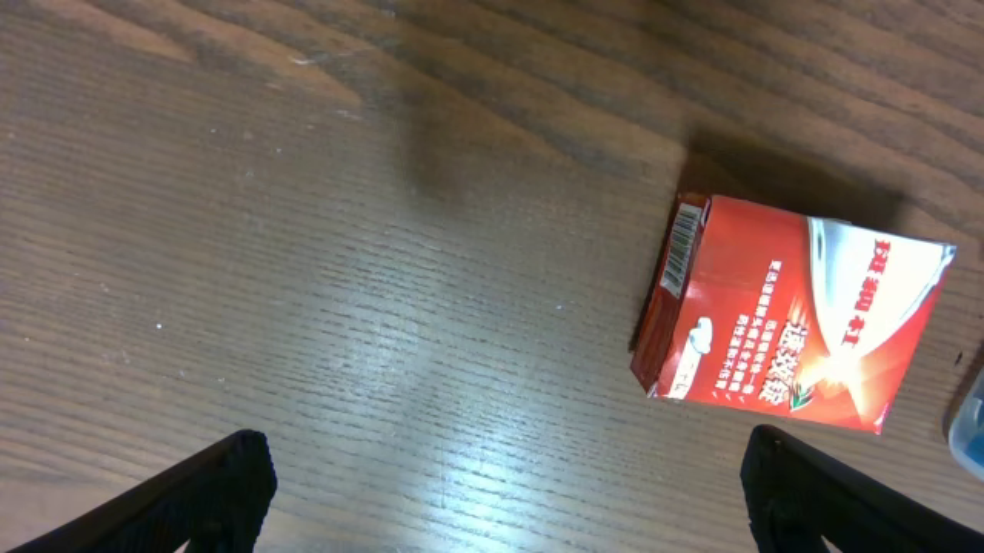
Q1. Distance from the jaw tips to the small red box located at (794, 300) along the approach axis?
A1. 70 millimetres

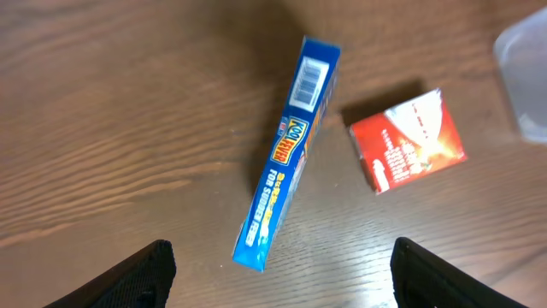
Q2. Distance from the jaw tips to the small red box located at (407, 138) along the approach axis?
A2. 162 millimetres

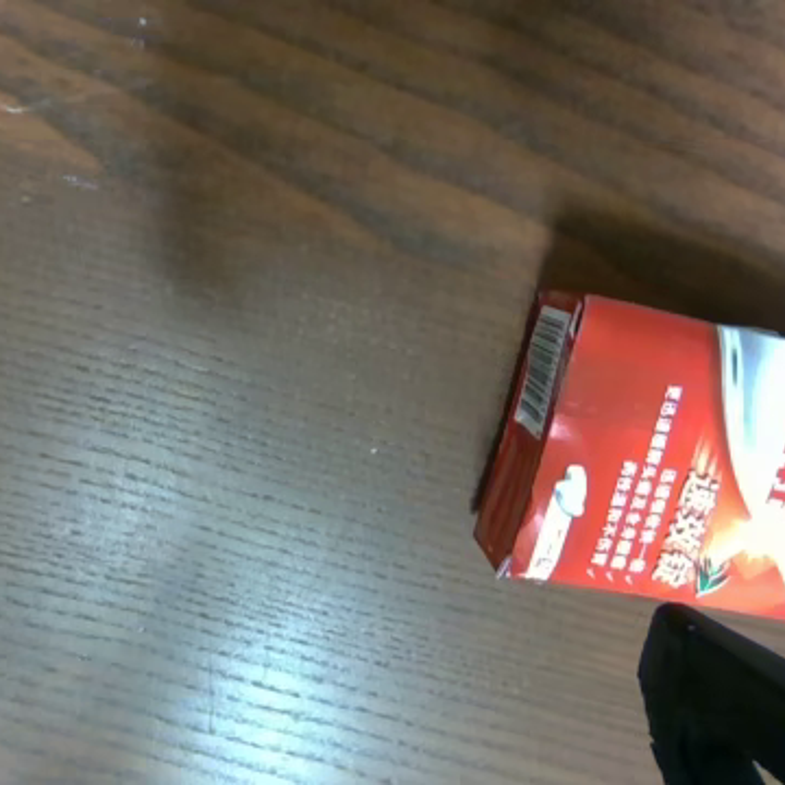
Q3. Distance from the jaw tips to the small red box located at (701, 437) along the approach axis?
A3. 72 millimetres

